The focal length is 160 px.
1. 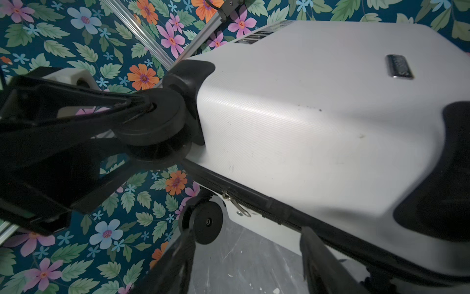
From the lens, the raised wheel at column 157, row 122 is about 12 cm away.
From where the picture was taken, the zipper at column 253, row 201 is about 15 cm away.
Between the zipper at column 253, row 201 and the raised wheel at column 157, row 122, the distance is 10 cm.
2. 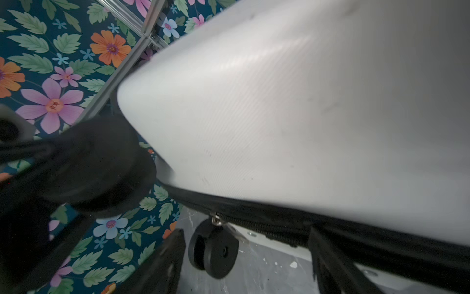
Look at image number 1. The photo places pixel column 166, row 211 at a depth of 72 cm.
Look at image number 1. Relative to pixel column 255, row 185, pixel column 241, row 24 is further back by 36 cm.
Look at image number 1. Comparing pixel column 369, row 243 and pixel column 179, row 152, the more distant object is pixel column 179, row 152.
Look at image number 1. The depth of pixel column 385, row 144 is 9 cm.
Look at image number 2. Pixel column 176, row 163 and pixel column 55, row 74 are 66 cm apart.
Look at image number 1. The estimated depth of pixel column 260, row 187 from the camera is 15 cm.
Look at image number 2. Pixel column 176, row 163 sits 13 cm from the camera.
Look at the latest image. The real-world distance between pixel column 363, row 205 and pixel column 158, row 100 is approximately 11 cm.
